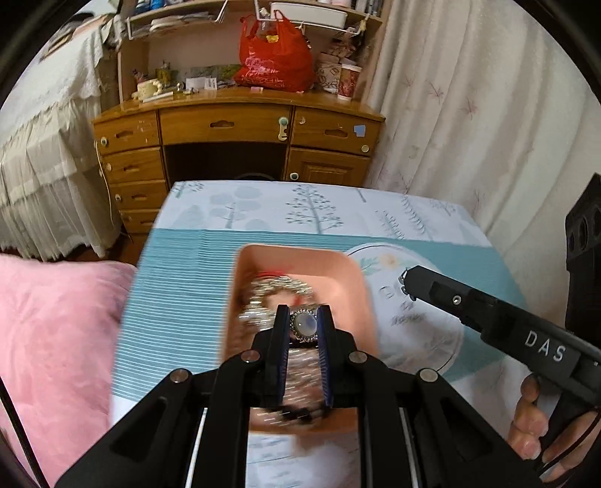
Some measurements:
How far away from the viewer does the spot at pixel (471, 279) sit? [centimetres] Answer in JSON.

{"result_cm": 31.1}

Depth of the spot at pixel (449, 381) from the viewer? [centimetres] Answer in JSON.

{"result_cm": 19.5}

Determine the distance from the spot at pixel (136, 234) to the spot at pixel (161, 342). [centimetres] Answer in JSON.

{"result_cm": 109.2}

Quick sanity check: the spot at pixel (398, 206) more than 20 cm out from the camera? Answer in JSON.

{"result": true}

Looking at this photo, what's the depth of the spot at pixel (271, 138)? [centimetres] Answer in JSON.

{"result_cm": 75.1}

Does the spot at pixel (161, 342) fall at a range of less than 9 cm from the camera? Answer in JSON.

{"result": false}

